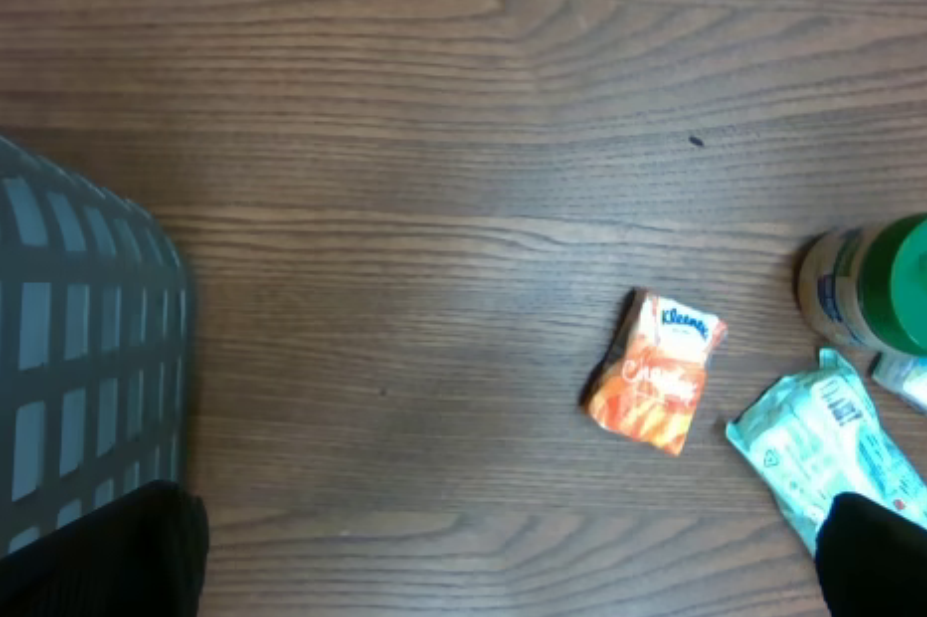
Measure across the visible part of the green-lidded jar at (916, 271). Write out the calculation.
Real span ≈ 6.1 cm
Opposite edges: (916, 215), (916, 355)
Span in pixels = 355 − 215 = 140 px
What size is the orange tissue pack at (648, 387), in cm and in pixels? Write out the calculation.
Real span ≈ 7.1 cm
Opposite edges: (630, 436), (680, 306)
Span in pixels = √((680 − 630)² + (436 − 306)²) = 139 px
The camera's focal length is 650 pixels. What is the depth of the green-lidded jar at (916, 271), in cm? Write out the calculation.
Distance = focal length × real span / span in pixels = 650 × 6.1 / 140 = 28.3 cm
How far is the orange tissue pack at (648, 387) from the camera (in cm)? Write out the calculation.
Distance = focal length × real span / span in pixels = 650 × 7.1 / 139 = 33.2 cm
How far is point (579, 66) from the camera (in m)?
0.356
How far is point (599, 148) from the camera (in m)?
0.356
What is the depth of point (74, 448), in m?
0.222
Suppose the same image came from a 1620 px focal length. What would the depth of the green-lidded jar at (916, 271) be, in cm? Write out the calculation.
Distance = focal length × real span / span in pixels = 1620 × 6.1 / 140 = 70.6 cm
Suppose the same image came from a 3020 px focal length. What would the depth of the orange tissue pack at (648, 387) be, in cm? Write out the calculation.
Distance = focal length × real span / span in pixels = 3020 × 7.1 / 139 = 154.3 cm
